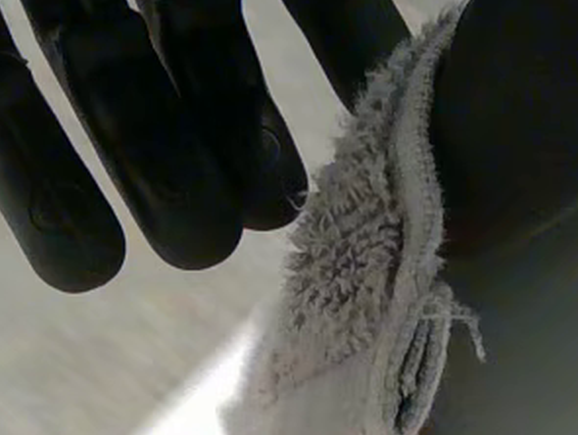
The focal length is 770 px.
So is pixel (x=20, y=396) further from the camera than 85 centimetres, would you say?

No.

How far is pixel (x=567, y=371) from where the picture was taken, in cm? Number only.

26.5

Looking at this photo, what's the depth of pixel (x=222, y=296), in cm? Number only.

61.7

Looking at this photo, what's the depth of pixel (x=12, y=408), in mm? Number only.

588

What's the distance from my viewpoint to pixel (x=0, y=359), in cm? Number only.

58.2

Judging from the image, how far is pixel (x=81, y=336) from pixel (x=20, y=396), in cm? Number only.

6.7

